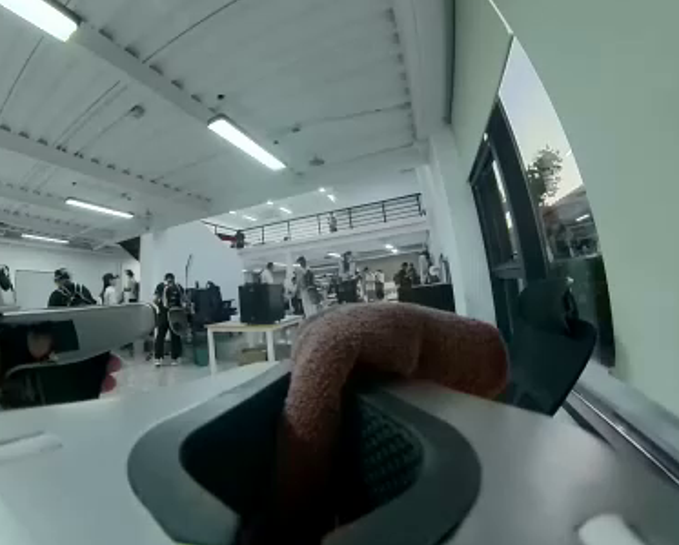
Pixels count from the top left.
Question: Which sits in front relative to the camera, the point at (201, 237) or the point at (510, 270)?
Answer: The point at (510, 270).

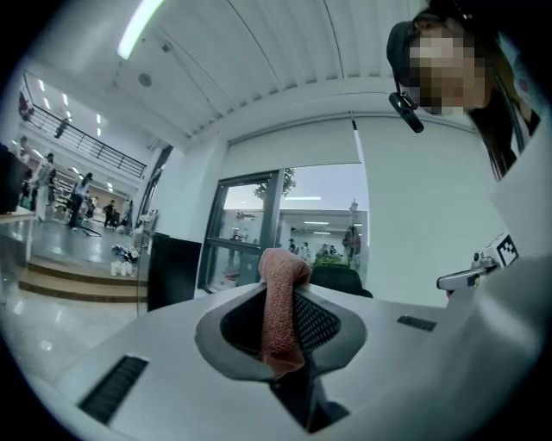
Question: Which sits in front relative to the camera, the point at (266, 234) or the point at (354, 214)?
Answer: The point at (354, 214).

